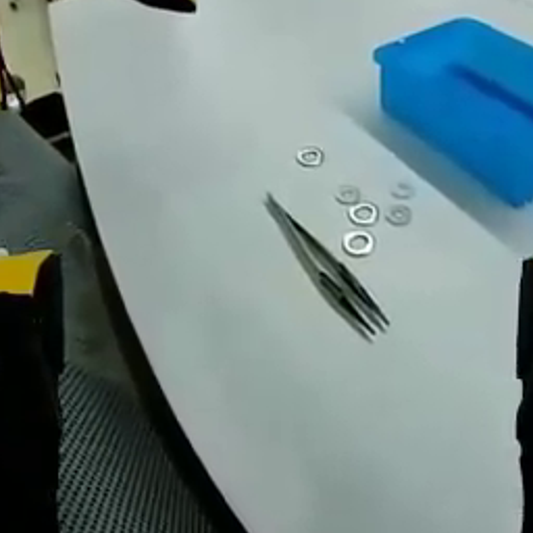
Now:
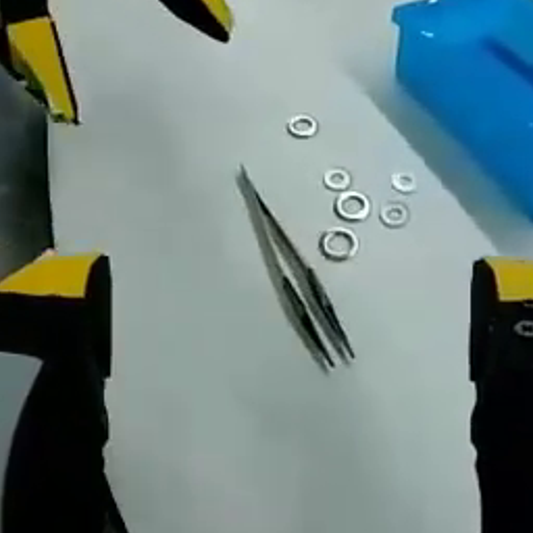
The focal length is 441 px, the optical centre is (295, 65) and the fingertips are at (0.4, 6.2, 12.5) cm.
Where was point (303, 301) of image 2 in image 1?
[340, 288]
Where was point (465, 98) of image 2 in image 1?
[442, 116]
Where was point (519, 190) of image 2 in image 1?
[496, 182]
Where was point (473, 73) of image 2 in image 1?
[446, 96]
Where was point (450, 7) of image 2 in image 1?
[419, 43]
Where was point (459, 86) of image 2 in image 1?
[435, 107]
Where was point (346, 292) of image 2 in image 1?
[372, 278]
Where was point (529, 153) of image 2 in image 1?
[500, 150]
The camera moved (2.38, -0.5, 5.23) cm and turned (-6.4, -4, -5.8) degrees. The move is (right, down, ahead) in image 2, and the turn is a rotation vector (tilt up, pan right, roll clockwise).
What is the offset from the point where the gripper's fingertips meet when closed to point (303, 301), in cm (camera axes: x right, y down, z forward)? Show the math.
Match in image 1: (340, 288)
Lens distortion: large, but it mostly cancels out here
With the camera's turn undone = (340, 288) rotated by (6.4, 4, 5.8) degrees = (349, 235)
Disparity in y = 235 − 301 = -66 px
Pixels from centre = 235 − 65 = 170 px
Depth = (focal length × move down − pixels from centre × move ahead) / disparity = (441 × (-0.5) − 170 × 5.23) / (-66) = (-220.5 − 889.1) / (-66) = -1109.6 / (-66) = 16.8 cm
Right of the camera ≈ 0.3 cm
Down from the camera ≈ 10.0 cm
Offset = (right, down, depth) − fingertips = (0.3, 10.0, 16.8) − (0.4, 6.2, 12.5) = (-0.1, 3.8, 4.3) cm
Is that point where the fingertips would close? no
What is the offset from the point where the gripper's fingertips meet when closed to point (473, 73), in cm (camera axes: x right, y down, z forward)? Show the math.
Match in image 1: (446, 96)
Lens distortion: too large to triangulate
Depth by eye ≈ 22.9 cm
Right of the camera ≈ 9.8 cm
Down from the camera ≈ 0.5 cm
Offset = (right, down, depth) − fingertips = (9.8, 0.5, 22.9) − (0.4, 6.2, 12.5) = (9.4, -5.7, 10.4) cm
Is that point where the fingertips would close? no
